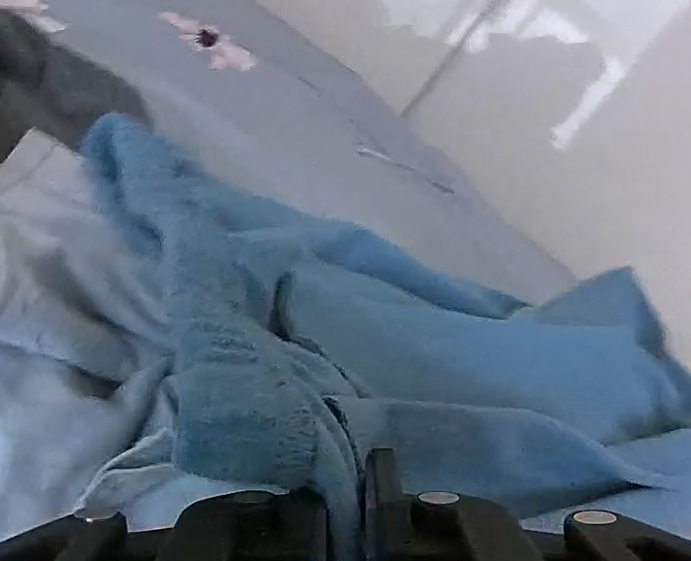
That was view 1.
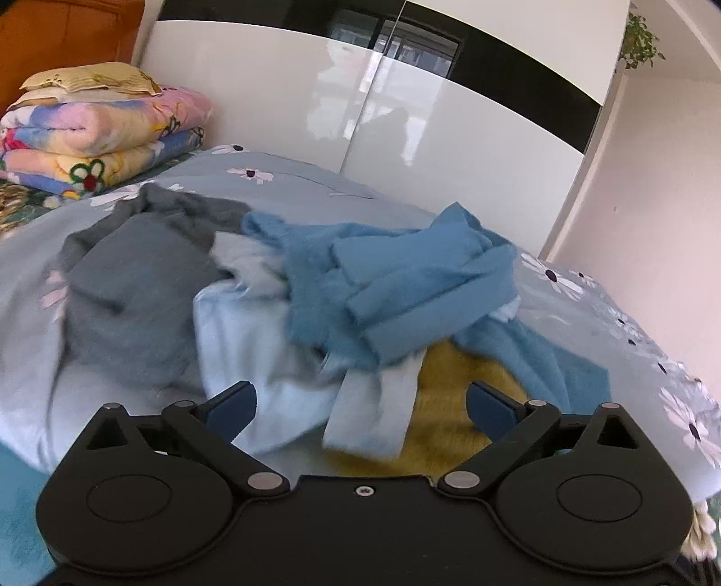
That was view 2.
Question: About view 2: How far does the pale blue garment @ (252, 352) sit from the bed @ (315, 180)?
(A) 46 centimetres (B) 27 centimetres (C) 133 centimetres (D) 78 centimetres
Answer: (D) 78 centimetres

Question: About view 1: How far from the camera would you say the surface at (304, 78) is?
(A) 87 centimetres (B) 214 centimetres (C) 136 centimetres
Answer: (A) 87 centimetres

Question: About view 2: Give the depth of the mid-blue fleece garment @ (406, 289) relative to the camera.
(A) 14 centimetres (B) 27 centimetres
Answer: (B) 27 centimetres

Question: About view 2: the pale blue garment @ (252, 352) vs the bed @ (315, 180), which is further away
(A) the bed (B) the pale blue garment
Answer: (A) the bed

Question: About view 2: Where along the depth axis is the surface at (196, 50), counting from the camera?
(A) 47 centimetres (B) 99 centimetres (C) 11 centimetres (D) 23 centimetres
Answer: (B) 99 centimetres

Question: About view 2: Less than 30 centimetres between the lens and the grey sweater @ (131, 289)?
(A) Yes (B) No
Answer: (A) Yes

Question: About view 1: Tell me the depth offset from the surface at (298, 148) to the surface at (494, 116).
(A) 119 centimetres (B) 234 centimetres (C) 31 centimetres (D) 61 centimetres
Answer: (D) 61 centimetres

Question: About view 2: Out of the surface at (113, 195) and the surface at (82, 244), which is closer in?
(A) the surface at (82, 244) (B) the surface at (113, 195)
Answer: (A) the surface at (82, 244)

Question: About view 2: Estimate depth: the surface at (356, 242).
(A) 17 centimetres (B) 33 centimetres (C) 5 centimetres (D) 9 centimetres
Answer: (B) 33 centimetres

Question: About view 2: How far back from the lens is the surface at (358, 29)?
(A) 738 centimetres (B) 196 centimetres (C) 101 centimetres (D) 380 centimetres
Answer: (C) 101 centimetres

